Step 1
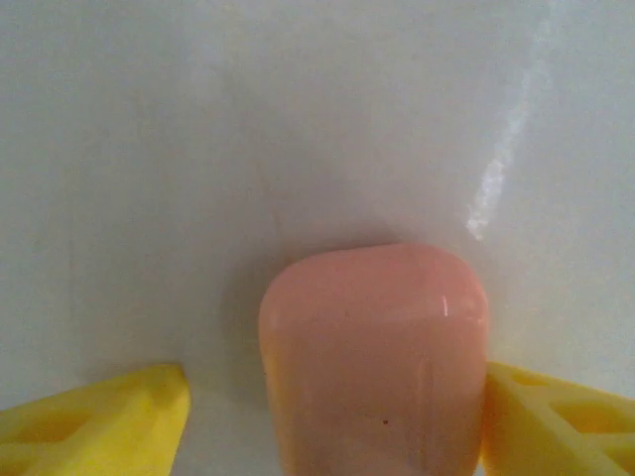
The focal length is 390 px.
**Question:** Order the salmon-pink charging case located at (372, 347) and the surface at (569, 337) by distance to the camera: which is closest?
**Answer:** The salmon-pink charging case located at (372, 347).

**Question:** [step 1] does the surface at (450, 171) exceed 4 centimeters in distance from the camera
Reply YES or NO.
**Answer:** YES

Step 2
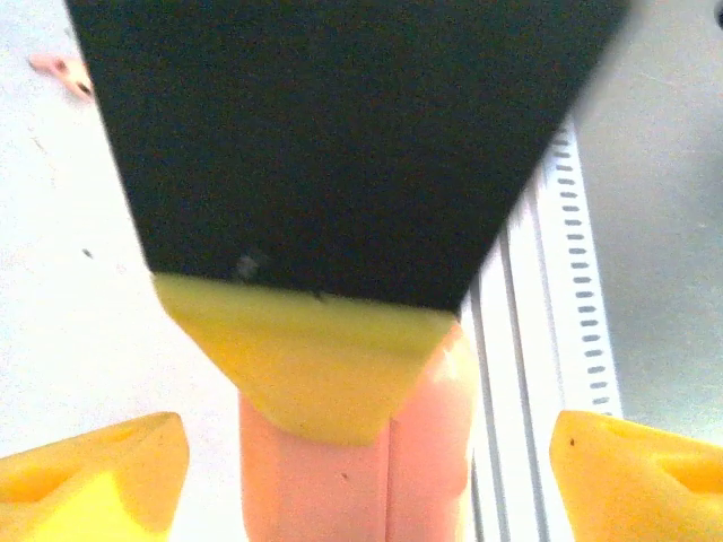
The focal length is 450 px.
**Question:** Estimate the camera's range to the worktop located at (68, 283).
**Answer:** The depth is 21.0 centimeters.

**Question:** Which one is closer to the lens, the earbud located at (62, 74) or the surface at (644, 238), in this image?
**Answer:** It's the earbud located at (62, 74).

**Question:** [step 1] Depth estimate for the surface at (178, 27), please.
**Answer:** It's about 6.9 centimeters away.

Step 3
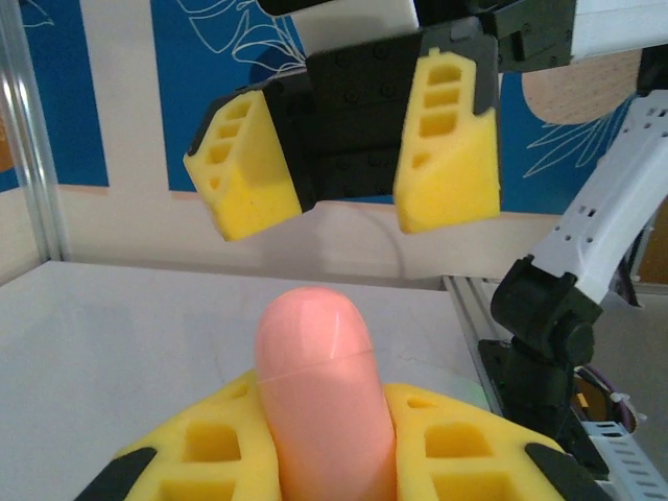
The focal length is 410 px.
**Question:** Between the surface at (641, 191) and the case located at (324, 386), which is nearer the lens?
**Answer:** Should be the case located at (324, 386).

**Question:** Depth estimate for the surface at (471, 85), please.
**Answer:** 12.2 centimeters, roughly.

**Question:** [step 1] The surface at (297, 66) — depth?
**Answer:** It's about 7.2 centimeters away.

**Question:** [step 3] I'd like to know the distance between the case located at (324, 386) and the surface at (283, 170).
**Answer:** It's about 12.7 centimeters.

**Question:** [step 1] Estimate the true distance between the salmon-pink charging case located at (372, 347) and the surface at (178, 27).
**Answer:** That's roughly 6.6 centimeters.

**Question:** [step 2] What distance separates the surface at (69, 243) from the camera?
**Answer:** Looks like 21.3 centimeters.

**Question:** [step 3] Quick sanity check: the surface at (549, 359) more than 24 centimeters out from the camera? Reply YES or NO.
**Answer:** YES

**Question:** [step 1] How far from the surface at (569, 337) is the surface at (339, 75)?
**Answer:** Looks like 8.3 centimeters.

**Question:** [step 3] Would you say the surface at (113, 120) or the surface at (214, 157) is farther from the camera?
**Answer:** The more distant is the surface at (113, 120).

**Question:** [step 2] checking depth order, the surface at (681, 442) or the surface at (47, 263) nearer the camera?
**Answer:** Going with the surface at (681, 442).

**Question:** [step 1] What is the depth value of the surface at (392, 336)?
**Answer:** Around 6.7 centimeters.

